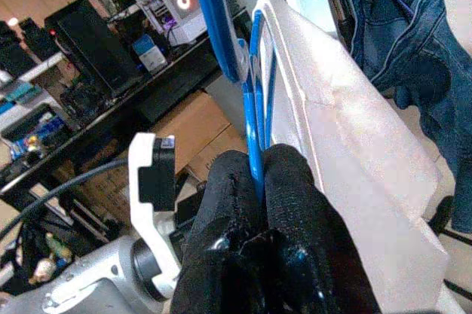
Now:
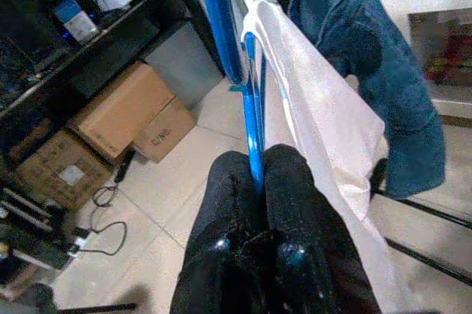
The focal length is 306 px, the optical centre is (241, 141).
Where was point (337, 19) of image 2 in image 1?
[403, 47]
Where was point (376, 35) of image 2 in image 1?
[444, 62]
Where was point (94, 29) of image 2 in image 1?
[163, 61]
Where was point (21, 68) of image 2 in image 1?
[101, 94]
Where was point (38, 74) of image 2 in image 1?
[114, 99]
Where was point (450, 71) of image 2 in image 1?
out of view
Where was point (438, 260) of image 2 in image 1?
out of view
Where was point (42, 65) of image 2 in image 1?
[118, 91]
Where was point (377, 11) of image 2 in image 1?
[446, 39]
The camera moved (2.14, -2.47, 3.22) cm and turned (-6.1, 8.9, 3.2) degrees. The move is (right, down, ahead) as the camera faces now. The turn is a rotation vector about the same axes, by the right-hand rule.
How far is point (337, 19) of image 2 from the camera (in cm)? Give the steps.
In image 1: (403, 47)
Lens distortion: small
With the camera's turn undone = (403, 47) rotated by (6.1, -8.9, -3.2) degrees = (345, 10)
Disparity in y = 10 - 19 = -9 px, too small to triangulate
Depth ≈ 39.2 cm
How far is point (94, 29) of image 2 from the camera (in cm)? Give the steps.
In image 1: (163, 61)
Lens distortion: small
With the camera's turn undone = (163, 61) rotated by (6.1, -8.9, -3.2) degrees = (100, 26)
Disparity in x = 100 - 94 = 6 px, too small to triangulate
Depth ≈ 141.0 cm
